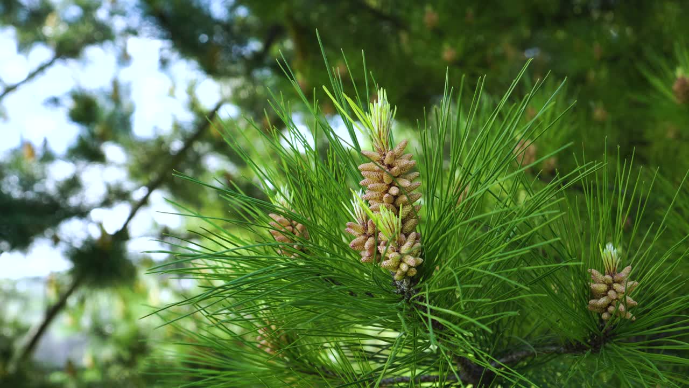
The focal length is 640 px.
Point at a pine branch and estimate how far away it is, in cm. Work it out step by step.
Pixel: (506, 360)
Edge pixels: (379, 385), (609, 339)
Apparent size = sqrt((609 - 379)^2 + (385 - 339)^2) = 235 px
Physical size ≈ 11.8 cm
Depth = focal length * physical size / apparent size = 640 * 11.8 / 235 = 32.1 cm
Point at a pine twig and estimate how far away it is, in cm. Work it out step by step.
Pixel: (135, 208)
Edge pixels: (14, 368), (220, 101)
Apparent size = sqrt((220 - 14)^2 + (368 - 101)^2) = 337 px
Physical size ≈ 41.3 cm
Depth = focal length * physical size / apparent size = 640 * 41.3 / 337 = 78.4 cm
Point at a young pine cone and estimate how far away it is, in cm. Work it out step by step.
Pixel: (387, 199)
Edge pixels: (381, 89), (396, 279)
Apparent size = sqrt((396 - 381)^2 + (279 - 89)^2) = 191 px
Physical size ≈ 8.6 cm
Depth = focal length * physical size / apparent size = 640 * 8.6 / 191 = 28.8 cm
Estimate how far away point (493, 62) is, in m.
0.654
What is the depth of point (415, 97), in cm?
72.2
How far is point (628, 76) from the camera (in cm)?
66.3
